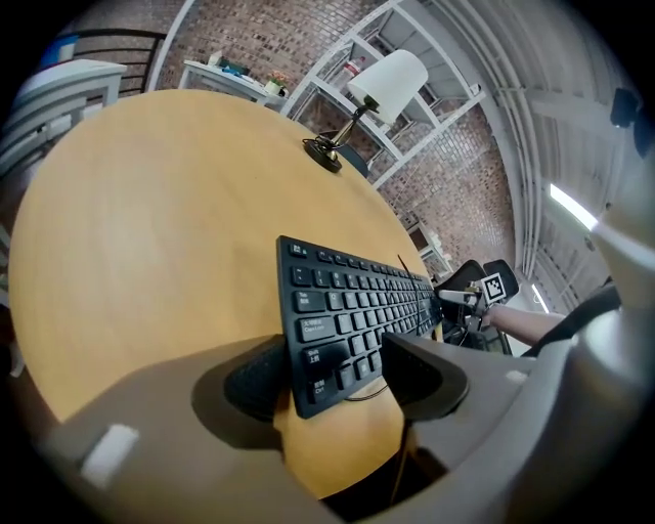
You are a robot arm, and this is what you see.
Tell me if the keyboard at pixel column 342, row 313 is nearer to the camera than 200 mm.

yes

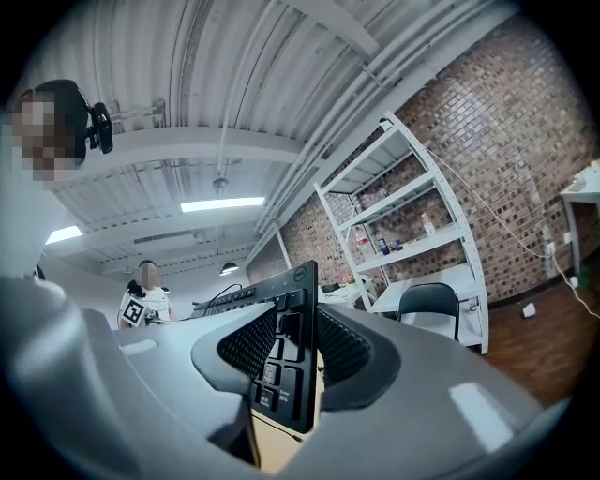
Tell me if the point at column 393, row 158 is nearer to the camera than 2700 mm.

yes

